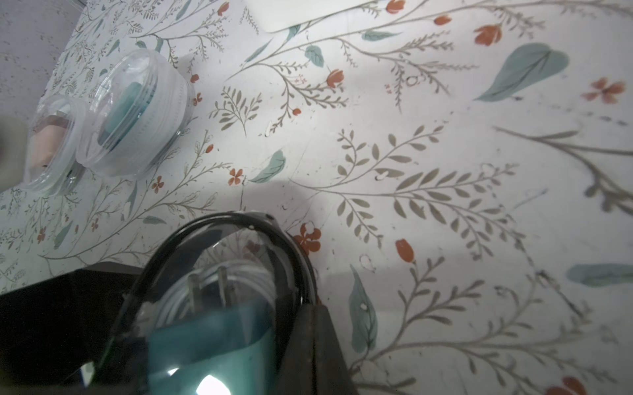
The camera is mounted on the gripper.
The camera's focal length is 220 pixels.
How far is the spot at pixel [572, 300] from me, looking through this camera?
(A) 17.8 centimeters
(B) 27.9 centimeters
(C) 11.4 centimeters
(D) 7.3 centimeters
D
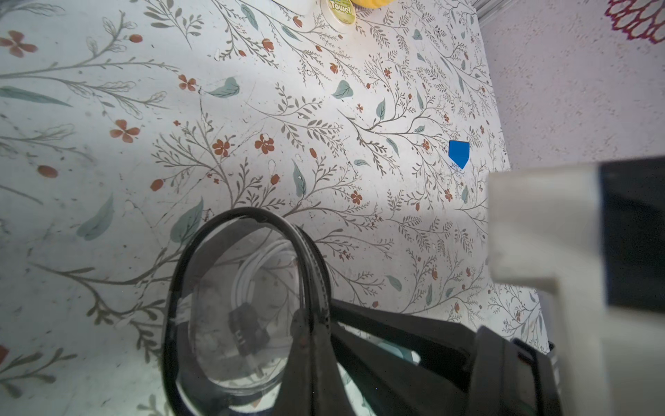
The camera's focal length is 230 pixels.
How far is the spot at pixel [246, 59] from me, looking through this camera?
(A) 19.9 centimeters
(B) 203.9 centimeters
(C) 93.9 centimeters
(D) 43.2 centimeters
A
